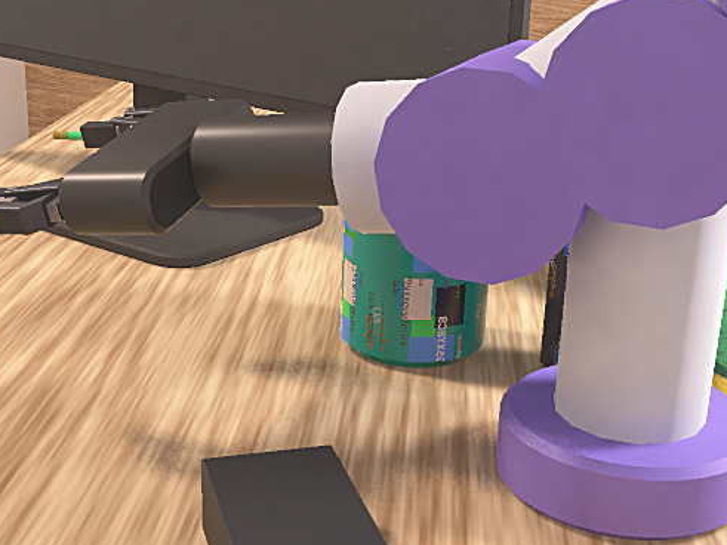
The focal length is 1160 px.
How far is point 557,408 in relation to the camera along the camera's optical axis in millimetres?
519

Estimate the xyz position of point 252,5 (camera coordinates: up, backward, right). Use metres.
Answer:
(0.181, -0.791, -0.075)

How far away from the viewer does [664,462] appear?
1.564ft

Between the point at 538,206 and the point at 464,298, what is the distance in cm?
18.1

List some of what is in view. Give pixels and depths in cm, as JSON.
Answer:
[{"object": "monitor", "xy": [218, 14], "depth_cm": 81.2}, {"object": "box", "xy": [295, 541], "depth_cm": 41.7}]

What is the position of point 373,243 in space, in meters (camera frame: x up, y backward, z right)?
(0.016, -0.626, 0.006)

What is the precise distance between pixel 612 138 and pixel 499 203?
0.053 metres

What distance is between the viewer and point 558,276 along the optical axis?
615 mm

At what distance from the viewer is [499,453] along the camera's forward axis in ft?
1.726

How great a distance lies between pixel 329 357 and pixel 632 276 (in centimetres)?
23.2

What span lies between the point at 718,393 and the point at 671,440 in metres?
0.065

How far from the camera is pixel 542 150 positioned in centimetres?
45.4

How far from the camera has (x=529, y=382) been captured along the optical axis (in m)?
0.549

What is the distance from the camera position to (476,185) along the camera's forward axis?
1.536ft

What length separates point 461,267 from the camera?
48.1 centimetres
